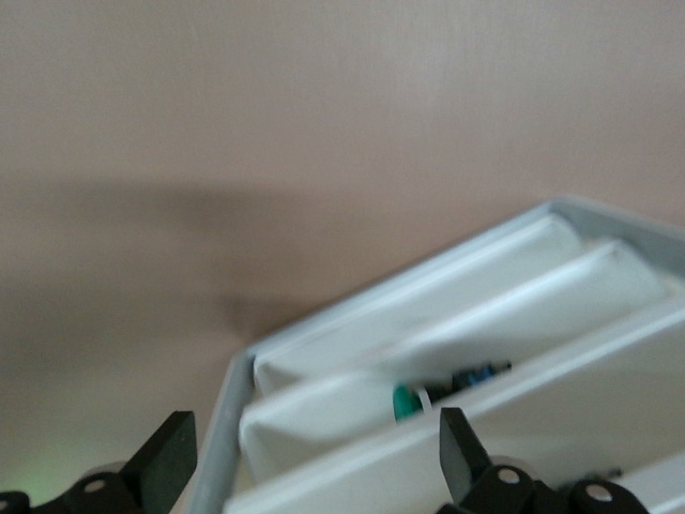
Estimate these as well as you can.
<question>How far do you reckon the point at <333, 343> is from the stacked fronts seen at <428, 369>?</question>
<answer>about 8.7 centimeters</answer>
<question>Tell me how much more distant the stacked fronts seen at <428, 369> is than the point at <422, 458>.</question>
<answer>about 6.3 centimeters</answer>
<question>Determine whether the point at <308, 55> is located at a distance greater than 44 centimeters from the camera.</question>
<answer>no</answer>
